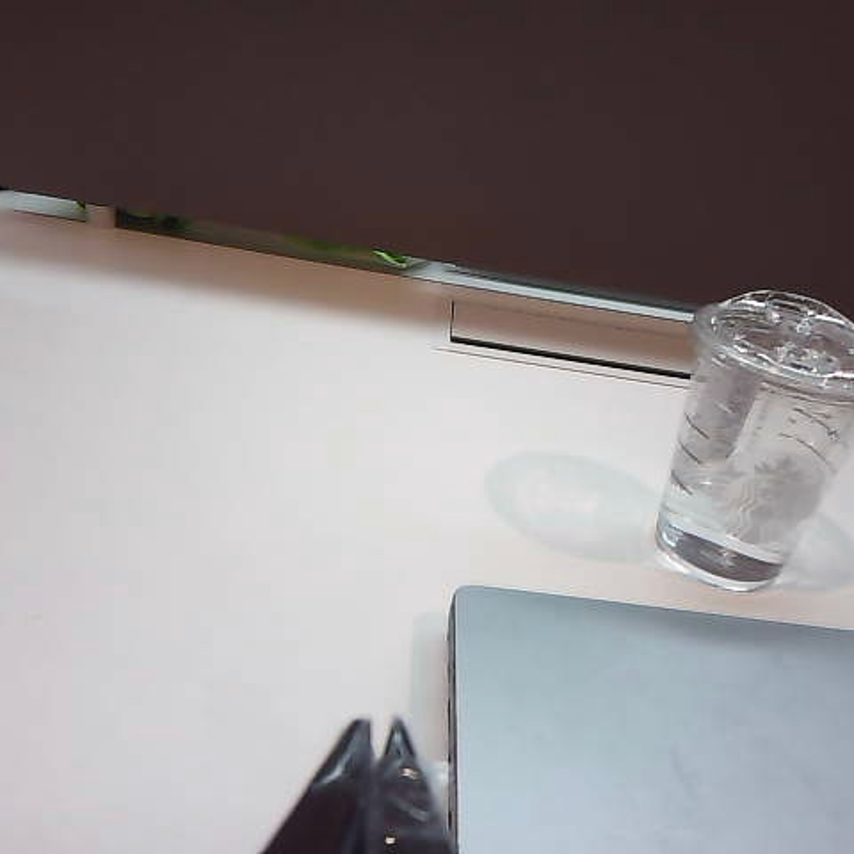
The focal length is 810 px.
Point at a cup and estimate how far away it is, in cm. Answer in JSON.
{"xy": [769, 442], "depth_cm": 35.1}
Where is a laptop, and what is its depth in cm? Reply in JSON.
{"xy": [725, 732], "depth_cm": 29.3}
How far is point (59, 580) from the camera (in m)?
0.331
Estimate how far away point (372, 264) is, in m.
0.730
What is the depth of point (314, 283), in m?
0.673
